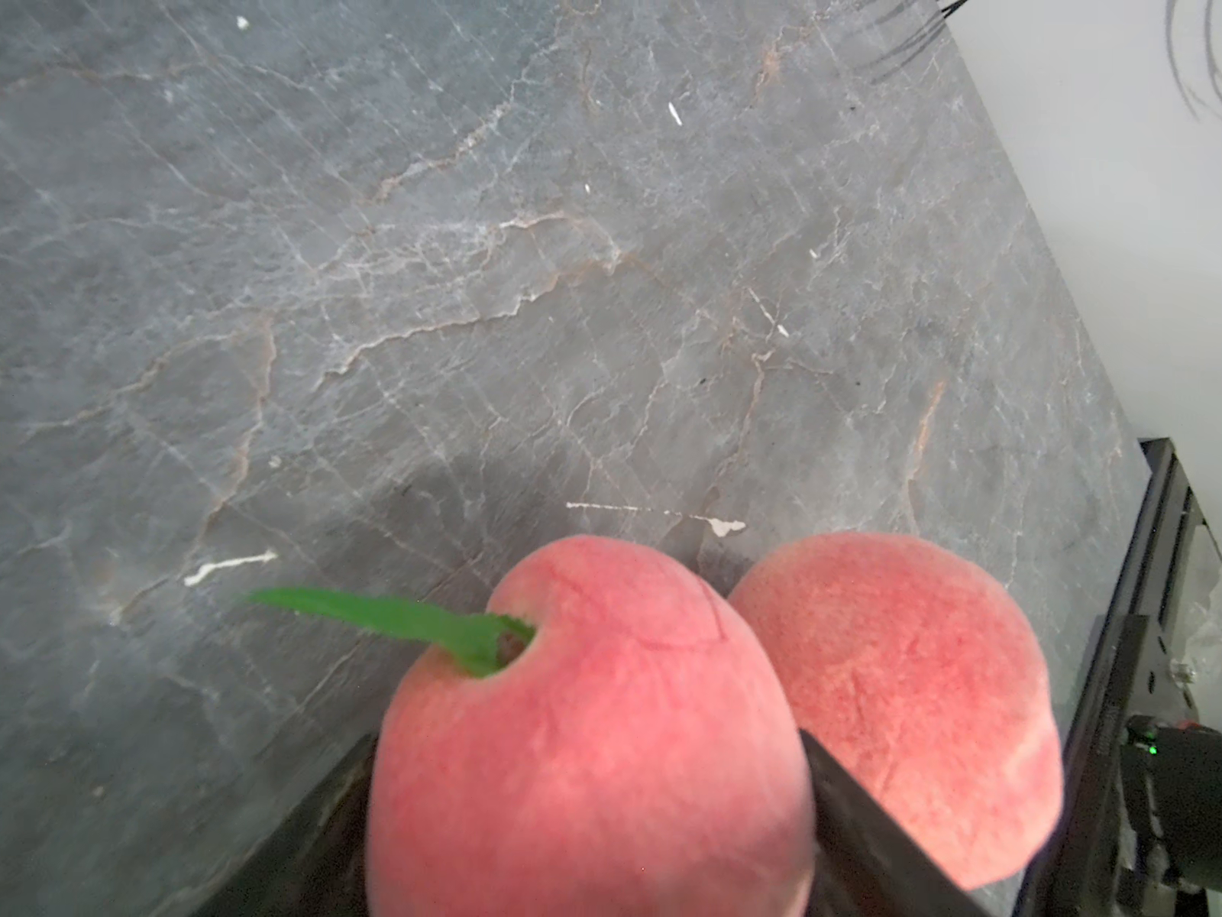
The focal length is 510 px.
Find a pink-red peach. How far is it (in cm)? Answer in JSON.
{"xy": [593, 781], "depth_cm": 6.2}
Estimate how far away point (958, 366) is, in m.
0.274
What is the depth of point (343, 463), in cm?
11.7
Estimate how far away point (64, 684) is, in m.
0.088
